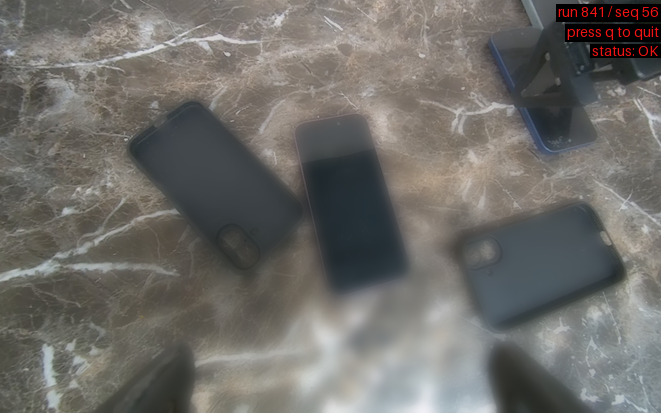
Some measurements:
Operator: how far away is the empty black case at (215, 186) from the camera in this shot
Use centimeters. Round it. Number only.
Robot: 26
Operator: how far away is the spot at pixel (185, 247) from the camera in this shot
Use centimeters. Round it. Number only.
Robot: 24
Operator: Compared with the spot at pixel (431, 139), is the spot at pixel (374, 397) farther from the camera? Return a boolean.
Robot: False
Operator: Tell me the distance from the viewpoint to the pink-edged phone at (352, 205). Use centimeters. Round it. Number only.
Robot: 26
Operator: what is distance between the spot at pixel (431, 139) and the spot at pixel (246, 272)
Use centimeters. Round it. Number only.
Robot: 21
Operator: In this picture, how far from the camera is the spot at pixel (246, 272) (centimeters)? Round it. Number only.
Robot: 23
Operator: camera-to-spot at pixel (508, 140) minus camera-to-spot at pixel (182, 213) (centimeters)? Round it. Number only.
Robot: 6
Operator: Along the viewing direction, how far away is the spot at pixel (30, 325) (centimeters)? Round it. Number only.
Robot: 22
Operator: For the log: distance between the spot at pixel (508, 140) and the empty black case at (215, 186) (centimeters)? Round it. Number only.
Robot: 29
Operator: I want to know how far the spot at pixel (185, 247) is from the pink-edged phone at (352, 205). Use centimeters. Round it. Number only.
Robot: 14
